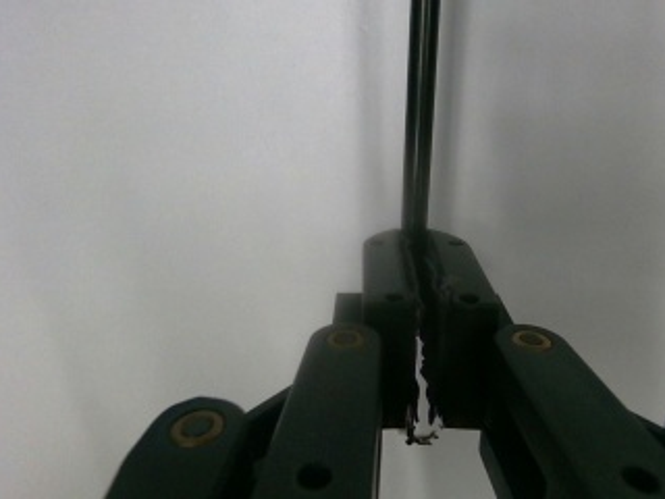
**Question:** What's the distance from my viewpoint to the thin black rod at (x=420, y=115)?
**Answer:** Approx. 0.094 m

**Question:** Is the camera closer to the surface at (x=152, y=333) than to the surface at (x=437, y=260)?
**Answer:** No

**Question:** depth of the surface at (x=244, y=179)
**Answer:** Approx. 0.125 m

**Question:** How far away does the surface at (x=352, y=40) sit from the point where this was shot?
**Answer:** Approx. 0.114 m

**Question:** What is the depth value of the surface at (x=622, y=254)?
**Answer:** Approx. 0.121 m

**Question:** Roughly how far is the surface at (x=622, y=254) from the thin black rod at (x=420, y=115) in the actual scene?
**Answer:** Approx. 0.075 m

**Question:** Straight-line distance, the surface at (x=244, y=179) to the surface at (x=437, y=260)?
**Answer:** Approx. 0.062 m

